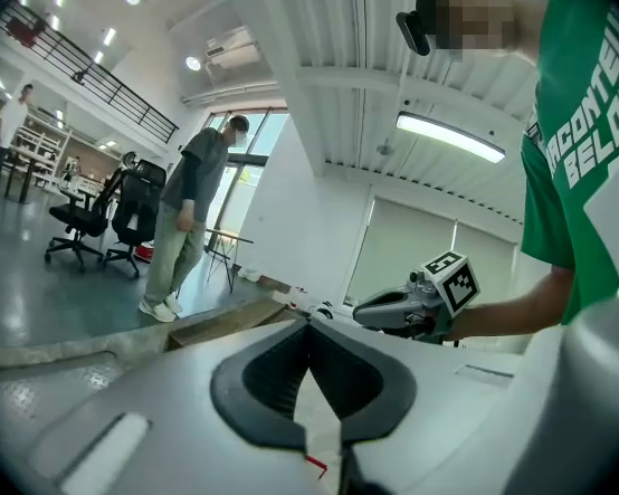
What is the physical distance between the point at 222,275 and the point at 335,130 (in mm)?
2942

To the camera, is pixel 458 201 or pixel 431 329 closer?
pixel 431 329

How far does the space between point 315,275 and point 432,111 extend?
289.1 cm

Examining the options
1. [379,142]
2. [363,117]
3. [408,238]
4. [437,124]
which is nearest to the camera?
[437,124]

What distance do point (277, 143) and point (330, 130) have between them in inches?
71.61

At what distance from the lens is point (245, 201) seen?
3.819 metres

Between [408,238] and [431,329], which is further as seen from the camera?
[408,238]

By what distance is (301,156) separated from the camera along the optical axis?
3299 millimetres

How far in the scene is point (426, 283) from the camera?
0.233 meters

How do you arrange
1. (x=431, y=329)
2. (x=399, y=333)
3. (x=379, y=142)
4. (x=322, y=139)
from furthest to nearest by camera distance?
1. (x=322, y=139)
2. (x=379, y=142)
3. (x=399, y=333)
4. (x=431, y=329)

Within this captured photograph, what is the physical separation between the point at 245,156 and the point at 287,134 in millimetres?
1288

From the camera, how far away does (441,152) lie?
1.728m

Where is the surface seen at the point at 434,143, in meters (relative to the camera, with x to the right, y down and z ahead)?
(1.595, -1.308, 1.648)

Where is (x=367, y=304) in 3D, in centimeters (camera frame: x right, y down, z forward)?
(9.2, 9.2, 25.7)

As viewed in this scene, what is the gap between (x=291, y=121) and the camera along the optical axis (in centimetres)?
344.7

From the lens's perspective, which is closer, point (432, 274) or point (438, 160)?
point (432, 274)

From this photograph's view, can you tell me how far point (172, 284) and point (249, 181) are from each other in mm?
3399

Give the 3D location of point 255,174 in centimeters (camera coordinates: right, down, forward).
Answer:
(-133.6, -178.4, 384.0)

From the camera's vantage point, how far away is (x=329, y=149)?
2617 millimetres

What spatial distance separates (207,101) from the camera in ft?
13.580

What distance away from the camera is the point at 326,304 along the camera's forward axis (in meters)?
2.706

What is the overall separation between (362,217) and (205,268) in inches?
115.82

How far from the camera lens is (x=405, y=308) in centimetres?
21.7
